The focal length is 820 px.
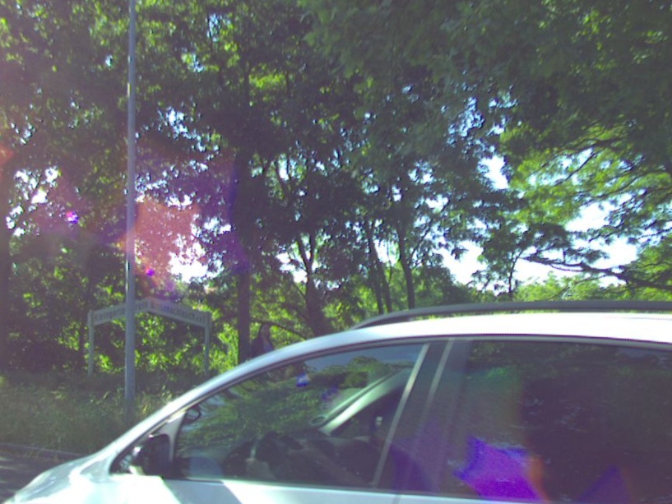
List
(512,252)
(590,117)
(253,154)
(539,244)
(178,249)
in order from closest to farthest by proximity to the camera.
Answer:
(590,117)
(253,154)
(178,249)
(512,252)
(539,244)

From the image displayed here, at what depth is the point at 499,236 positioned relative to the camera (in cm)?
2183

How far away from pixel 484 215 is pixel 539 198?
11.4 feet

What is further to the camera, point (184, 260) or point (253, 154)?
point (184, 260)

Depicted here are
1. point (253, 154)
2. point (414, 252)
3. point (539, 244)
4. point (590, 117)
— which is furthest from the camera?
point (539, 244)

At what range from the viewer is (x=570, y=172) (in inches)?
1104

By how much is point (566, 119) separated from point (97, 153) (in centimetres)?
1728

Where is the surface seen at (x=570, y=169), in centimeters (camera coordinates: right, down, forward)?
(763, -259, 2868)

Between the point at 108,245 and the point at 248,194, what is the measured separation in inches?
207

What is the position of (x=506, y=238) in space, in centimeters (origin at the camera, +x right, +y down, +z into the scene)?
(430, -29, 2192)

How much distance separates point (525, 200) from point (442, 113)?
24.7 metres

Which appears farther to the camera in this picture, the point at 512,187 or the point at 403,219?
the point at 512,187

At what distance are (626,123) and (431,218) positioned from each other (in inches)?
579

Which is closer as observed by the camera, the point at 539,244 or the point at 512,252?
the point at 512,252

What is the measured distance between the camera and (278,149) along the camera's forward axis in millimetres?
15509

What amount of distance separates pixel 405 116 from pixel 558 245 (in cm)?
1743

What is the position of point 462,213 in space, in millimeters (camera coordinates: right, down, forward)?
(4047, -1192, 27725)

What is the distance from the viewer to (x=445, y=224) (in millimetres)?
26480

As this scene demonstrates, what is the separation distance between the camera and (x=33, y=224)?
80.3 ft

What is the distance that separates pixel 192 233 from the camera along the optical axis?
1860cm

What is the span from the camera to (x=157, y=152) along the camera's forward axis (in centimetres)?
1886

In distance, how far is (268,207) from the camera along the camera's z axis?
1542cm

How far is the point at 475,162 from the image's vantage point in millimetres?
12030
